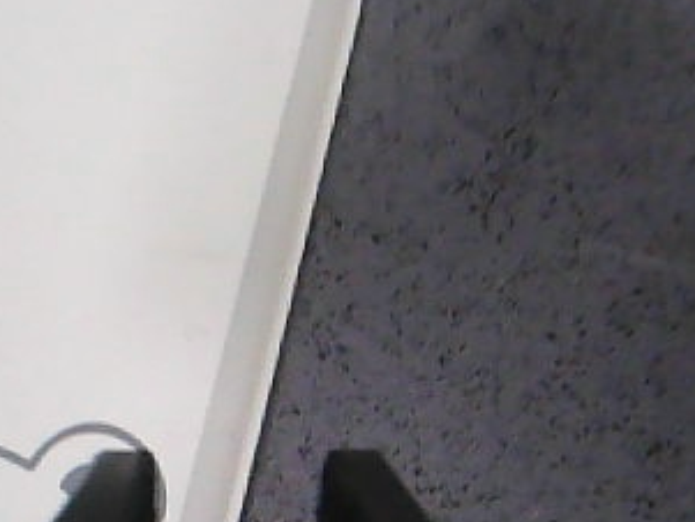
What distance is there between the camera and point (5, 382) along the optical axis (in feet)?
0.933

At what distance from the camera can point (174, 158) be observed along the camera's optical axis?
30.5 cm

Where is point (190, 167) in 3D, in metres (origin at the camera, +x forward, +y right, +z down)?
(0.305, -0.042, -0.025)

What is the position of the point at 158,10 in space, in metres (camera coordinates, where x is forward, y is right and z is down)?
(0.313, -0.052, -0.070)

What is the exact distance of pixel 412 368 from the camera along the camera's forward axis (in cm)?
30.4

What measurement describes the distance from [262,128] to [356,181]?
30 millimetres

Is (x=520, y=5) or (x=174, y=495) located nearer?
(x=174, y=495)

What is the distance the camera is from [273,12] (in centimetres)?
31.8

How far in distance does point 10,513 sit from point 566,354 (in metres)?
0.150

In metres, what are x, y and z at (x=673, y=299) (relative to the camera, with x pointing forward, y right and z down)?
(0.320, 0.087, 0.010)

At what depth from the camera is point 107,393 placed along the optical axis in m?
0.288

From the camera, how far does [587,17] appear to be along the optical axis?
336 millimetres

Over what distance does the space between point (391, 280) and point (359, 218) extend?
19 millimetres

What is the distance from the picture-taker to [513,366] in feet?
1.011

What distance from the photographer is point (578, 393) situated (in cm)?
31.0

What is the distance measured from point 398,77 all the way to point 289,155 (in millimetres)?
39

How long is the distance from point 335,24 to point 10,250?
4.29 inches

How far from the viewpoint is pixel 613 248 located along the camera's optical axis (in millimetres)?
321

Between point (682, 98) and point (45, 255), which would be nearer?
point (45, 255)
